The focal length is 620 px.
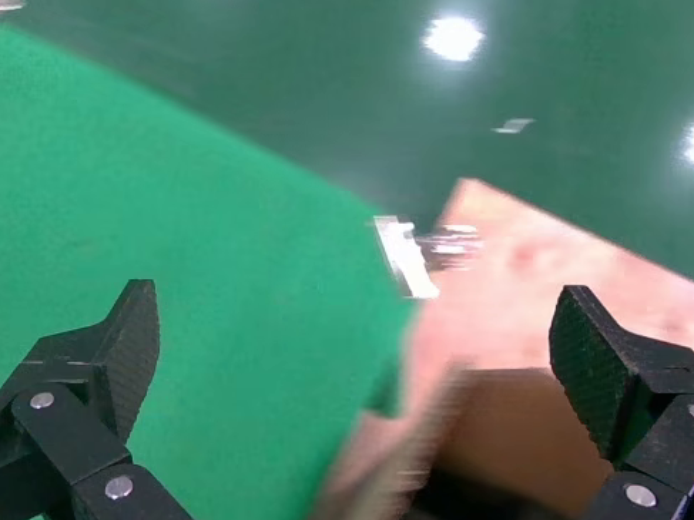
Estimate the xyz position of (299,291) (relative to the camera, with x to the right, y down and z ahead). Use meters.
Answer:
(-0.037, 0.024, 0.481)

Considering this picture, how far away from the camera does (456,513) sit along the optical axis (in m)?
0.402

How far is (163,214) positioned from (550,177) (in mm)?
323

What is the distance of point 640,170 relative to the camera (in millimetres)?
533

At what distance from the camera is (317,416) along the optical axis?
44.8 cm

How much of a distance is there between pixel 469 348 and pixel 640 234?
174 millimetres

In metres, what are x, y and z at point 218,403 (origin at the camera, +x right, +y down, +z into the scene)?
(-0.094, 0.105, 0.449)

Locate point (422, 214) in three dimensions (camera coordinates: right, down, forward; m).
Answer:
(0.061, -0.037, 0.514)

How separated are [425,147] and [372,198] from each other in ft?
0.223

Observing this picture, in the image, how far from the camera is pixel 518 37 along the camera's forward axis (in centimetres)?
57.7

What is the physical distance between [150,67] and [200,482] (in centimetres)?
36.4

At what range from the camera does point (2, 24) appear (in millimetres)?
570

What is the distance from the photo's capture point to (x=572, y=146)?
54.0 cm

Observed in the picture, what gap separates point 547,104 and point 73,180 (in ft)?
1.353

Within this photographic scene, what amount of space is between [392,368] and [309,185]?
0.163 meters

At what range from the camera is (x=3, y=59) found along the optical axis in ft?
1.803

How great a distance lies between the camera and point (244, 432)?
0.443 metres

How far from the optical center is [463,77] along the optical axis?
0.562 meters
